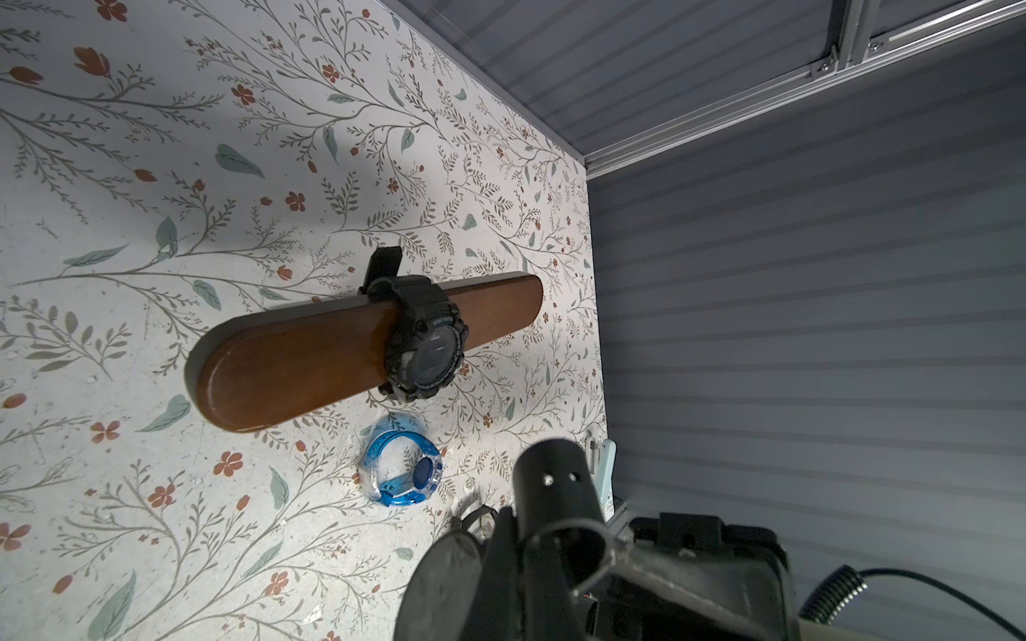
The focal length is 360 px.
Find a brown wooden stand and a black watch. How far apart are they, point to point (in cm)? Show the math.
Brown wooden stand: at (283, 361), depth: about 15.3 cm
Black watch: at (429, 335), depth: about 19.4 cm
Gap in the image plane: about 5.4 cm
Depth gap = 19.4 - 15.3 = 4.1 cm
Straight-line distance = sqrt(gap in the image plane^2 + depth gap^2) = sqrt(5.4^2 + 4.1^2) = 6.8 cm
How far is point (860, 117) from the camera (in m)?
0.587
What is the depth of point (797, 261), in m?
0.629
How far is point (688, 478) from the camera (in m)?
0.715
